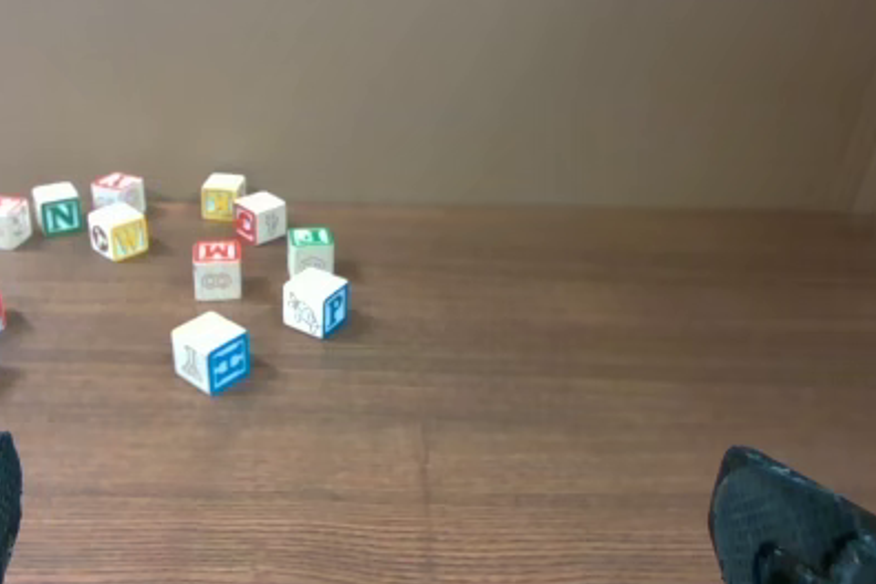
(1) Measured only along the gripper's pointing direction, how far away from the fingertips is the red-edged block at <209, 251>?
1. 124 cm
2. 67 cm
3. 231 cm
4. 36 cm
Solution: 4
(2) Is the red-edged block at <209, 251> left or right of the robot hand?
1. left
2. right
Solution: 1
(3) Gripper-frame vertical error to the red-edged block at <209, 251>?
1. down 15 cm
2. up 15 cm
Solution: 1
